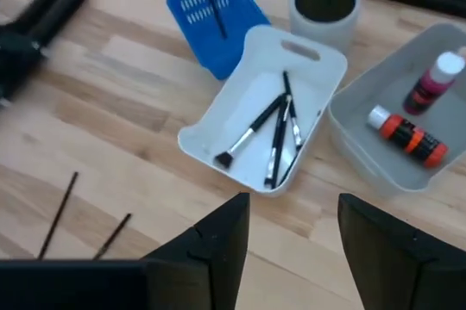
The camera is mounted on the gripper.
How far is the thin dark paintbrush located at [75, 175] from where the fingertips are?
422 millimeters in a straight line.
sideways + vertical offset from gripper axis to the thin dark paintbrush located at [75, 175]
It's 296 millimeters to the left and 114 millimeters down.
